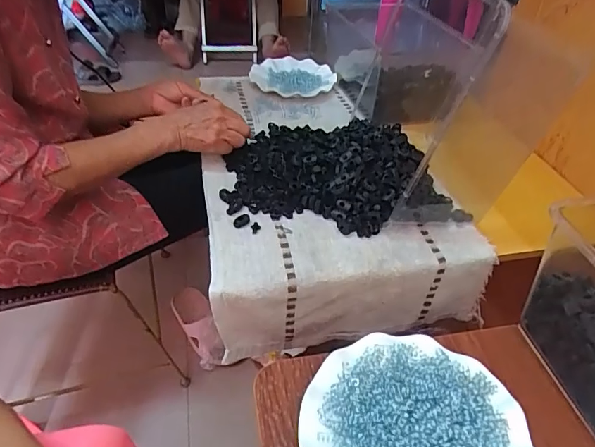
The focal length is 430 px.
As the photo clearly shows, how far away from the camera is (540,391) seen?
1.323ft

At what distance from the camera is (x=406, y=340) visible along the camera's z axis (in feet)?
1.326

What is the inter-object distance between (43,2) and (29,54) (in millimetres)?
147

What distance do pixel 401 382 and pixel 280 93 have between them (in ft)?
2.033

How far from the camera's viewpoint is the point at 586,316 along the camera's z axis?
383mm

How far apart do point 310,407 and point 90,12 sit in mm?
2096

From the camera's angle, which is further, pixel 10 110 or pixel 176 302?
pixel 176 302

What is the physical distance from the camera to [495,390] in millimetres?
371

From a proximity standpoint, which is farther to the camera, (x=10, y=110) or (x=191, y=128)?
(x=191, y=128)

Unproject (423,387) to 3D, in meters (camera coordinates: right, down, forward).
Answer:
(0.107, 0.139, 0.363)

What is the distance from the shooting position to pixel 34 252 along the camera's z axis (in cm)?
60.7

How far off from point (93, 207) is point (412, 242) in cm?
48.1

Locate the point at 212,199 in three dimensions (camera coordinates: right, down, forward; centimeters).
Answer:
(-12.3, -3.4, 61.3)

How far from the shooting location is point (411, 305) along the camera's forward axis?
1.964 ft

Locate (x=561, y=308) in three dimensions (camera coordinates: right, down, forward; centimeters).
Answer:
(24.2, 7.8, 39.0)

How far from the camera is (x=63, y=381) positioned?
35.06 inches

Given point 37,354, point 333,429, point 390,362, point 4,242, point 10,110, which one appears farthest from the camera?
point 37,354

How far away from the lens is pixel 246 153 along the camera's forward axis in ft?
2.210

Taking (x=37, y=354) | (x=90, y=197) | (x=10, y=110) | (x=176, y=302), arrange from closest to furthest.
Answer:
(x=10, y=110)
(x=90, y=197)
(x=37, y=354)
(x=176, y=302)

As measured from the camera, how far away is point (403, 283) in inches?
22.00

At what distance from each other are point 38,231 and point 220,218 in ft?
0.867

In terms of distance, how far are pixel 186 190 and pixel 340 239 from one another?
0.343 m

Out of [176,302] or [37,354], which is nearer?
[37,354]
